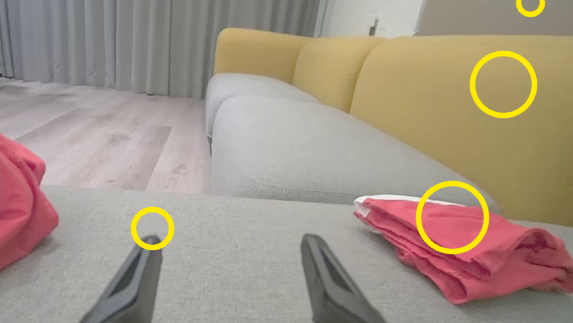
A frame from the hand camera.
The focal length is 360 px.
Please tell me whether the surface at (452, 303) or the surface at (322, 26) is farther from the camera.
surface at (322, 26)
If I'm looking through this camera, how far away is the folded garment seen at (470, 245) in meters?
0.3
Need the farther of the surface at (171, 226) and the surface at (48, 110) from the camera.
surface at (48, 110)
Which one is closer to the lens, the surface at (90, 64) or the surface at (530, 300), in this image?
surface at (530, 300)
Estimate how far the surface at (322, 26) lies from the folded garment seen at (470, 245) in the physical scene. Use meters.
3.4
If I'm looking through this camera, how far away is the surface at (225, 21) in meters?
3.6
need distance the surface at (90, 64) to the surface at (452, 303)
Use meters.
3.8
